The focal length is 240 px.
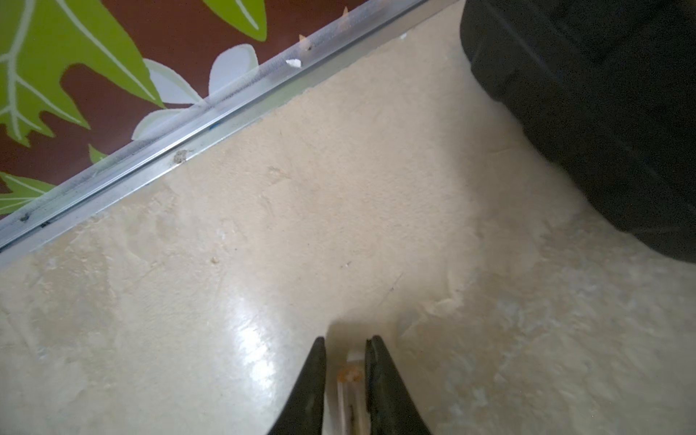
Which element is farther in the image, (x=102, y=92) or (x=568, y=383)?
(x=102, y=92)

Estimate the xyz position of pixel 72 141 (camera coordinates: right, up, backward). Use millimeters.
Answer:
(-164, 41, -146)

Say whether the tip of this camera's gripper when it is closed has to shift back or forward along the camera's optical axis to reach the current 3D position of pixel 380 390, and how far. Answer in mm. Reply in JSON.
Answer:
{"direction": "back", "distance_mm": 25}

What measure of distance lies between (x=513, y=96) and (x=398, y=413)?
107 mm

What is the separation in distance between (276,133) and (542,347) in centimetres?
12.9

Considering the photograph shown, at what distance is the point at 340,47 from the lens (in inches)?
4.58

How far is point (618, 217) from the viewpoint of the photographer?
8.2cm

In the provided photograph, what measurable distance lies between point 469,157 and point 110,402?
0.175 m

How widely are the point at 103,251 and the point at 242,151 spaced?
79 mm

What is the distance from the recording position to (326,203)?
0.334ft

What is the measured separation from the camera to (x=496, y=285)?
0.087 metres

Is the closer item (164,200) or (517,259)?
(517,259)

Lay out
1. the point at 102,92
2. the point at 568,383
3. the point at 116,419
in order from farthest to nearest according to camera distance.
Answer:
the point at 102,92
the point at 116,419
the point at 568,383

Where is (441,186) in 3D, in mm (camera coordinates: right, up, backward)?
(37, 10, -96)

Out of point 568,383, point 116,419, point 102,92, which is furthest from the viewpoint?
point 102,92

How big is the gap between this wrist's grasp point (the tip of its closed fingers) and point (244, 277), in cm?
5.0

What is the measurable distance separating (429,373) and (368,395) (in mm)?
23

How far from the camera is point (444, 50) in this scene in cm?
10.5

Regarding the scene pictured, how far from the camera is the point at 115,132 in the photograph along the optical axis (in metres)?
0.152

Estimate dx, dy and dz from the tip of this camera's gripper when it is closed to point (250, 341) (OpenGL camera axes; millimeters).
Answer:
(-38, 3, -2)

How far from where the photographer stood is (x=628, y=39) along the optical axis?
0.212 ft

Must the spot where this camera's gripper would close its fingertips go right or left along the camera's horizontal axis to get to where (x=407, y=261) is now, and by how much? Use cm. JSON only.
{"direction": "right", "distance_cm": 2.3}

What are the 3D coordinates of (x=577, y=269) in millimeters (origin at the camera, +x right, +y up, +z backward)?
(81, -18, -85)

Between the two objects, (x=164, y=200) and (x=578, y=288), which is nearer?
(x=578, y=288)

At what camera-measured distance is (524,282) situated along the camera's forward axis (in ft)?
0.284

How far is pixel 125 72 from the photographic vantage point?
0.135 meters

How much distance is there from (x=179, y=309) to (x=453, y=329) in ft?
0.363
